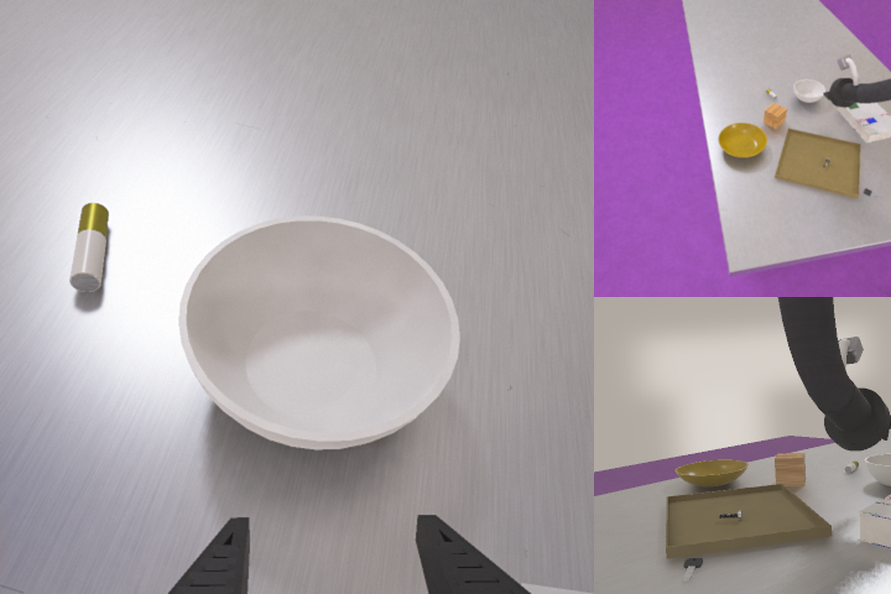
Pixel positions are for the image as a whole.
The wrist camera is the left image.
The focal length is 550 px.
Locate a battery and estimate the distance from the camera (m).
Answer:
(90, 248), 0.265 m

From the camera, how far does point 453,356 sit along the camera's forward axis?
8.05 inches

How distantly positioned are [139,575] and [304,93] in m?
0.32

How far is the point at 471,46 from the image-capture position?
1.482 ft

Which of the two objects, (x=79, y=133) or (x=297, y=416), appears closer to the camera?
(x=297, y=416)

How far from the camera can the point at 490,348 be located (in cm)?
26.0

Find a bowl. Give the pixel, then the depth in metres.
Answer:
(318, 332), 0.254 metres

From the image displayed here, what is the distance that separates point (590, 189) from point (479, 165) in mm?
67

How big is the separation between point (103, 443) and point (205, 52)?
1.042 feet

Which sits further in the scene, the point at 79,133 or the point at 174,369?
the point at 79,133

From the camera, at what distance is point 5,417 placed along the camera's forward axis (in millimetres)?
221

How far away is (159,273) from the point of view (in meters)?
0.28

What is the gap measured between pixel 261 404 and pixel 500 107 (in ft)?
0.96

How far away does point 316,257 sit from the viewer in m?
0.26

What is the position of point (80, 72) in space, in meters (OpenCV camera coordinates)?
(-0.154, -0.160, 0.391)

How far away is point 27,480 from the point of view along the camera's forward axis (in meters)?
0.20

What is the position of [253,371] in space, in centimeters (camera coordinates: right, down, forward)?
(-1.9, 3.2, 23.8)

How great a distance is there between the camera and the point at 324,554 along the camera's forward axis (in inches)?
7.73
